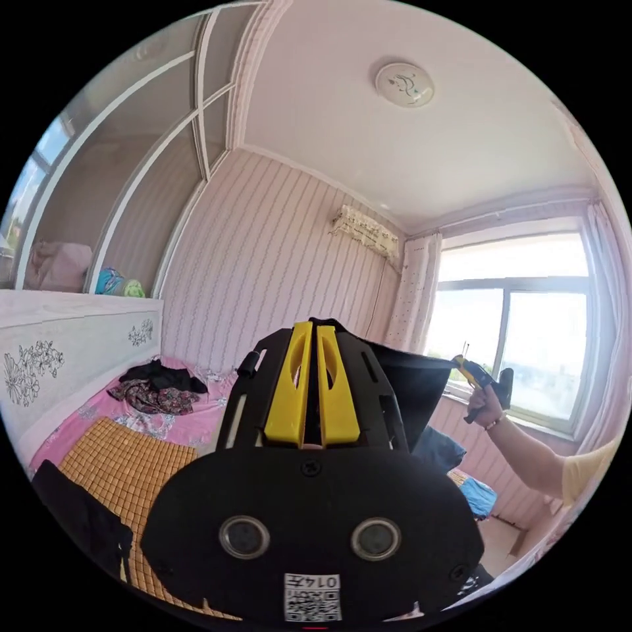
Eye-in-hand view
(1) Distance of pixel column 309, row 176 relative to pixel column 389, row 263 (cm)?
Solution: 155.1
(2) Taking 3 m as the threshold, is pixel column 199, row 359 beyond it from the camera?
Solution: No
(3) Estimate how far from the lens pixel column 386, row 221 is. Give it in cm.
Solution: 235.6
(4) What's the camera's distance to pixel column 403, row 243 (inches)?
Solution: 97.5
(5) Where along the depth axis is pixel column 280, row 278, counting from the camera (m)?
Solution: 1.848
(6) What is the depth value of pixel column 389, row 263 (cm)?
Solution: 241.7
